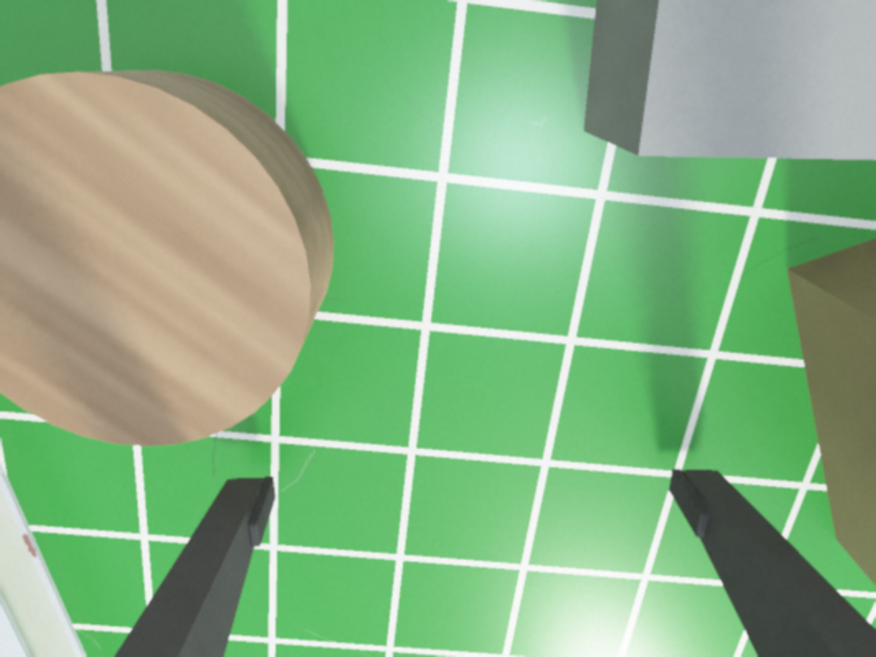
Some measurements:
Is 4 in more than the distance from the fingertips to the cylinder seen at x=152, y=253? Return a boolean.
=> true
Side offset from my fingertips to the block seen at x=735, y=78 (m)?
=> right by 0.026 m
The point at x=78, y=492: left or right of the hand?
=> left
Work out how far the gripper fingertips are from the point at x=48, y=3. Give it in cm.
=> around 10.7 cm
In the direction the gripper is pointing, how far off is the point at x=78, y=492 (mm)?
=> around 6 mm
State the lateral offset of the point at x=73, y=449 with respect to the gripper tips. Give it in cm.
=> left by 7.9 cm
